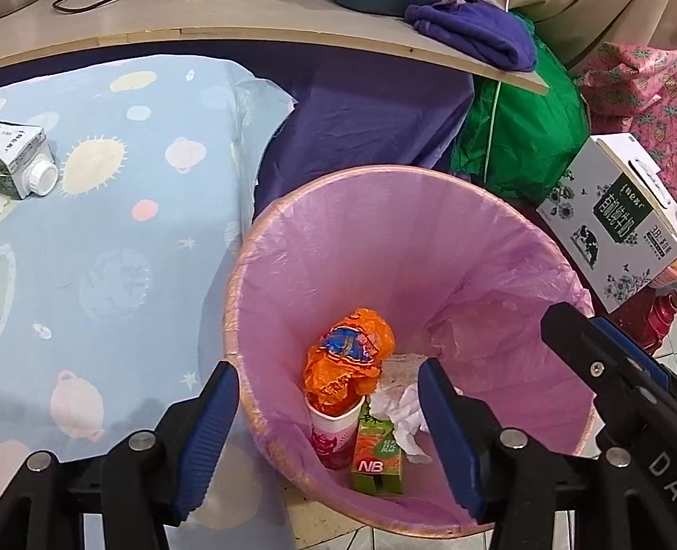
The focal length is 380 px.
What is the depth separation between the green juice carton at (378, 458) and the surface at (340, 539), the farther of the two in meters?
About 0.444 meters.
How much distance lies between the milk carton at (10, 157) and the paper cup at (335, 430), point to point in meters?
About 0.349 meters.
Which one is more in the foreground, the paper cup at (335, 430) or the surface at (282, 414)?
The surface at (282, 414).
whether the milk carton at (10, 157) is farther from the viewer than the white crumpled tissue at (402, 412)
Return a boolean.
False
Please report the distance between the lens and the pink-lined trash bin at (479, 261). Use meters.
About 0.298 meters.
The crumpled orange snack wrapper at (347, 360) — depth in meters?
About 0.286 meters.
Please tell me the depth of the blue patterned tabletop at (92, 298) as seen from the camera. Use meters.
About 0.200 meters.
